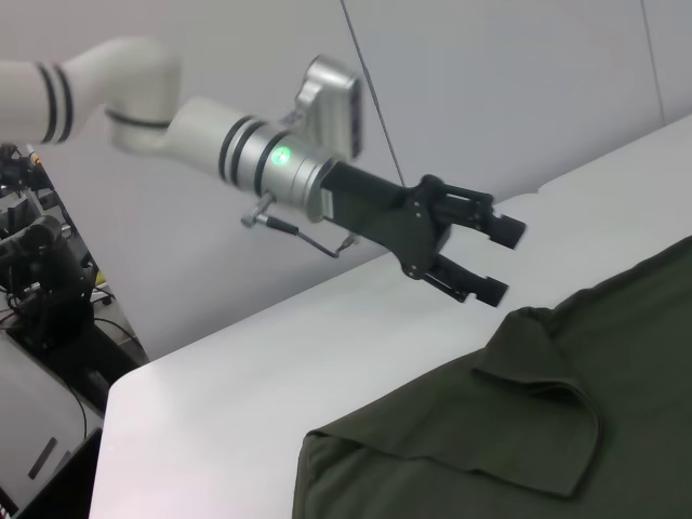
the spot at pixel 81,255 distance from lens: 178.8cm
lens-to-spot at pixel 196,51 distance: 76.2cm
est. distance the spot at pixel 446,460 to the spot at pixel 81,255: 157.0cm
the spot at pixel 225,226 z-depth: 83.5cm
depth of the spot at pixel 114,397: 76.6cm
